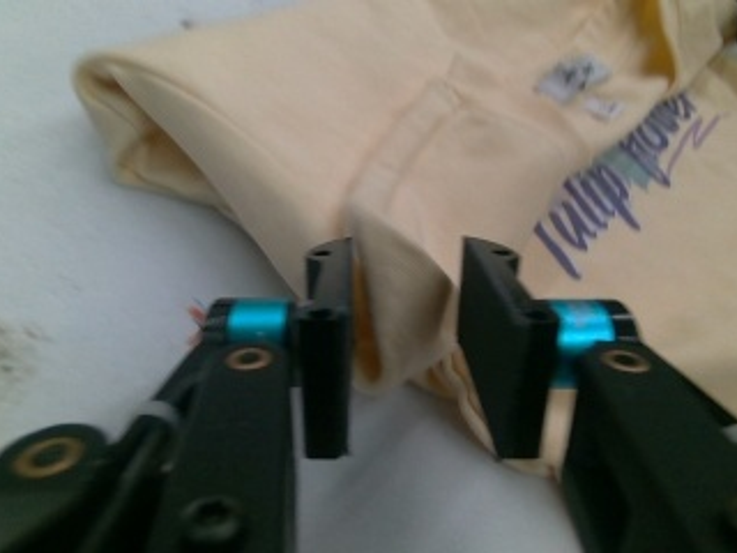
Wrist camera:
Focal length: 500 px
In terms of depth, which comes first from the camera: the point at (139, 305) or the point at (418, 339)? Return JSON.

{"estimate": "point at (418, 339)"}

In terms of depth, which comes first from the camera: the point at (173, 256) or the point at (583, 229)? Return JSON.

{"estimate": "point at (173, 256)"}

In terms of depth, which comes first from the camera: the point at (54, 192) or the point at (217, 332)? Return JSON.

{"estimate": "point at (217, 332)"}

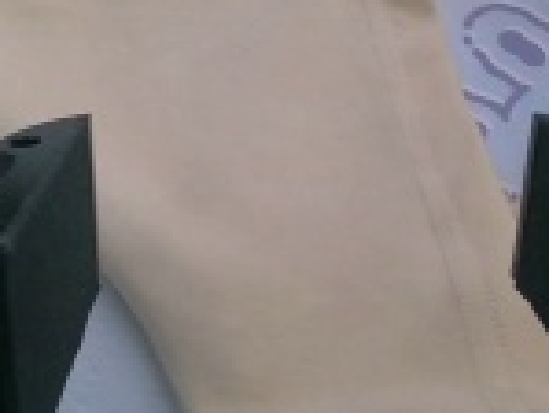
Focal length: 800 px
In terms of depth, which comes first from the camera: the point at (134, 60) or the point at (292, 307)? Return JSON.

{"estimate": "point at (292, 307)"}

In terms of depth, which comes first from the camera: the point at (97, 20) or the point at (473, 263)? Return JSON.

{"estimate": "point at (473, 263)"}

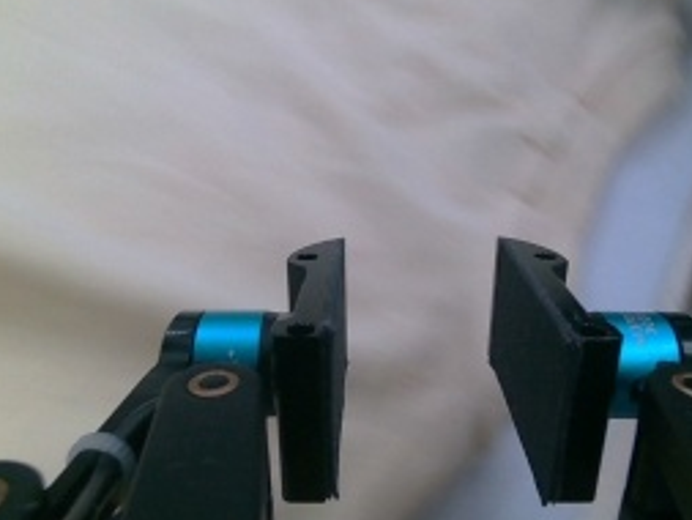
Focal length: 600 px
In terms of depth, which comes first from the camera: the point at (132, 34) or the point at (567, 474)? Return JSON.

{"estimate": "point at (567, 474)"}

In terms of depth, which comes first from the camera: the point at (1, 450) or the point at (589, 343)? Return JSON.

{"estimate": "point at (589, 343)"}

